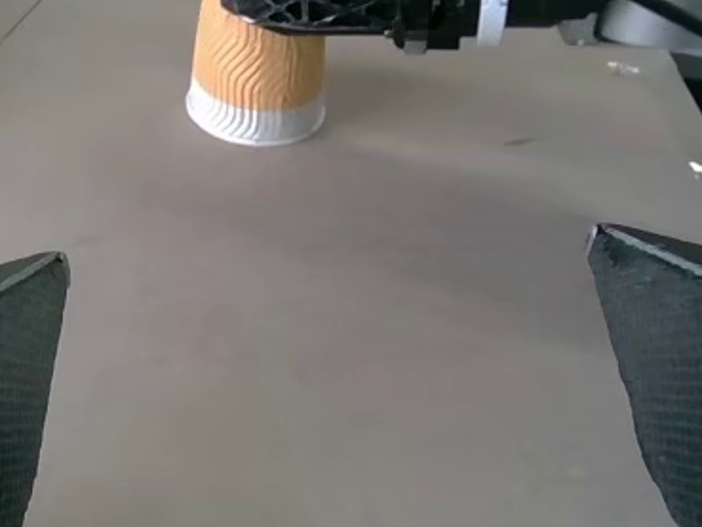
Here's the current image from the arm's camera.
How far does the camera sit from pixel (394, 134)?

Looks like 0.374 meters.

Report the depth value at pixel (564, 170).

Looks like 0.371 meters.

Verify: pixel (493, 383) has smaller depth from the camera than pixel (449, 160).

Yes.

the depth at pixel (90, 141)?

The camera is 0.337 meters from pixel (90, 141).

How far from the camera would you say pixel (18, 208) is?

Looks like 0.298 meters.

